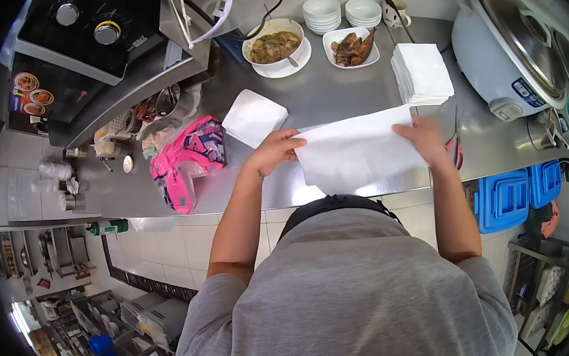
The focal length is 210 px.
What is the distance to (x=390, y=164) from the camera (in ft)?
1.09

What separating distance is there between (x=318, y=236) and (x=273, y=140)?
21.8 centimetres

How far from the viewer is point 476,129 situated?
43.4 centimetres

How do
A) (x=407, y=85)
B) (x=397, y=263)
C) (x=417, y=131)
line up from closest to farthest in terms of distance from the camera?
(x=397, y=263), (x=417, y=131), (x=407, y=85)

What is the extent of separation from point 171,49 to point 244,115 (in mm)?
346

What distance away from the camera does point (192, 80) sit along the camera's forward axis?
65.4 cm

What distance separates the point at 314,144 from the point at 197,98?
0.49 metres

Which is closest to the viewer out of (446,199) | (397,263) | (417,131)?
(397,263)

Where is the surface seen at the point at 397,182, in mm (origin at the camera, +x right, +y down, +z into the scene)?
(301, 13, 505)

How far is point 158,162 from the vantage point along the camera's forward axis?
1.922ft

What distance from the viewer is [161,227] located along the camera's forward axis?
1217 millimetres

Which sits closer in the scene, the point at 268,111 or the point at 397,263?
the point at 397,263

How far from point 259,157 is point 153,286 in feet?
7.69

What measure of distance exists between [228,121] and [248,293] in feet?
1.57

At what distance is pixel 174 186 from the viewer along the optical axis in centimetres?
55.3

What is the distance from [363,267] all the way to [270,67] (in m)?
0.54

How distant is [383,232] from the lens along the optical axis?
302mm

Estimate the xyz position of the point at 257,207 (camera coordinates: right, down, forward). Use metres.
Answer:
(-0.054, 0.059, 0.422)

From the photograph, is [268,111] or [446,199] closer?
[446,199]

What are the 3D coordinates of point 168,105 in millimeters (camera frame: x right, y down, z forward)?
(-418, -256, 641)

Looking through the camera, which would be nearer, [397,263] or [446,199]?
[397,263]

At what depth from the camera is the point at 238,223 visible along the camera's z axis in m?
0.39

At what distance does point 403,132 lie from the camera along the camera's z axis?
35.7 centimetres
